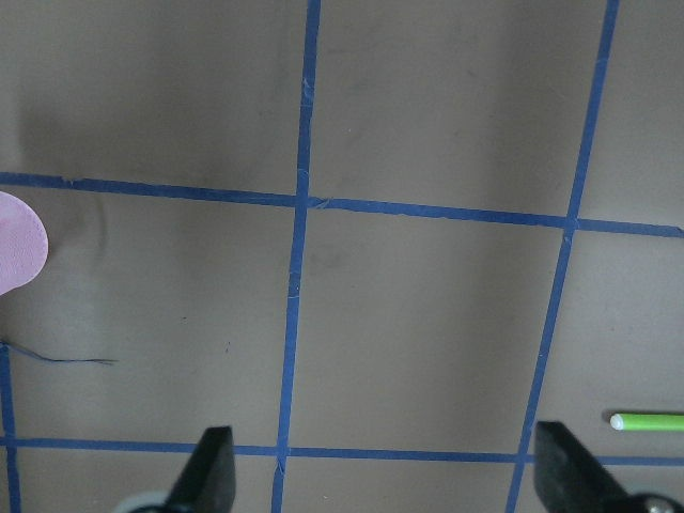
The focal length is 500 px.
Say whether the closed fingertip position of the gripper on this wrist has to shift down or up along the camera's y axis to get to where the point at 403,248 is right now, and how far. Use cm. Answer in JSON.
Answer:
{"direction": "up", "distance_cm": 6.5}

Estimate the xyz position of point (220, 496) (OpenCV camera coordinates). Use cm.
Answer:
(-3.2, 6.3, 13.0)

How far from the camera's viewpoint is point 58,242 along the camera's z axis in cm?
40.9

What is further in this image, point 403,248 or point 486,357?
point 486,357

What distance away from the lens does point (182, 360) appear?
44.3cm

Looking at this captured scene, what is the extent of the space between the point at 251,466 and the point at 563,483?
404 mm

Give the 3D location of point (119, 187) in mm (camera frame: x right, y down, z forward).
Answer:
(-182, -56, 402)

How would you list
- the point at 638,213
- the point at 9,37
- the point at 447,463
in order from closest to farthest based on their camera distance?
1. the point at 9,37
2. the point at 638,213
3. the point at 447,463

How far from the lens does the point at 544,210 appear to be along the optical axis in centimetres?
43.5

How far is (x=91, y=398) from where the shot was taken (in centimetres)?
44.5

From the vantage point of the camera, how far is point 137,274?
42.1 cm

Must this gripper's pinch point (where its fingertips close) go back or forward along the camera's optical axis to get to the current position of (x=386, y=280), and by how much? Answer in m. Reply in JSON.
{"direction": "forward", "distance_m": 0.280}

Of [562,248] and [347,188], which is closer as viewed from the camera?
[347,188]

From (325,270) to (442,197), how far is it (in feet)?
0.39

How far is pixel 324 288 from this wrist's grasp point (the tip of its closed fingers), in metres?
0.28

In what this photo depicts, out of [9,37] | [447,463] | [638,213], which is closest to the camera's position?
[9,37]

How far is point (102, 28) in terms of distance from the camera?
0.37 metres

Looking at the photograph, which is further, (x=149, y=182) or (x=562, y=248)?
(x=562, y=248)

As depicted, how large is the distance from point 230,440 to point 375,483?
39.4 cm

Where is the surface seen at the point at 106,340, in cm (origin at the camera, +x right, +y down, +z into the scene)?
(-20.7, 7.3, 43.3)

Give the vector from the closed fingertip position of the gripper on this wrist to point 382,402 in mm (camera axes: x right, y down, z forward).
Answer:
(24, 80, 309)

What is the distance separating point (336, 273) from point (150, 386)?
0.645 feet

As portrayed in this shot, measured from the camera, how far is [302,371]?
17.91 inches

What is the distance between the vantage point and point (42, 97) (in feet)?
1.25

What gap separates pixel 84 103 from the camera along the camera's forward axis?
385 millimetres

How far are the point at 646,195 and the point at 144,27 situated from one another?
1.441 feet

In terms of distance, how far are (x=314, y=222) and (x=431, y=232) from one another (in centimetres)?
10.1
